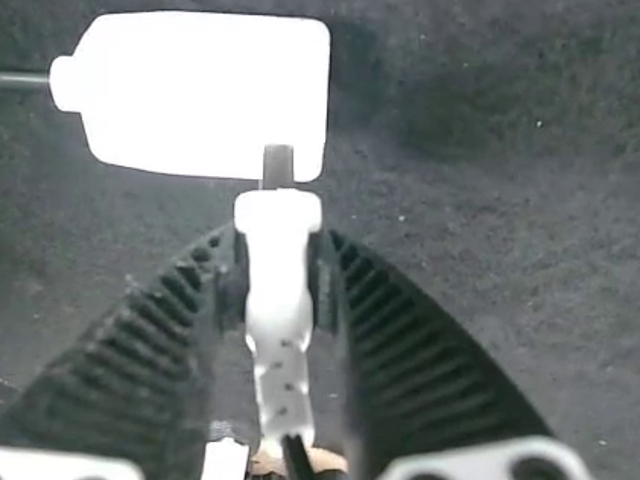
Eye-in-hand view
How broad is the white outlet socket at (204, 90), in m?
Around 0.03 m across.

Please, the length of the white outlet socket at (204, 90), in m?
Roughly 0.05 m.

I want to know how far the small white two-prong plug at (280, 289) is from the camera. (in m)
It's about 0.12 m away.

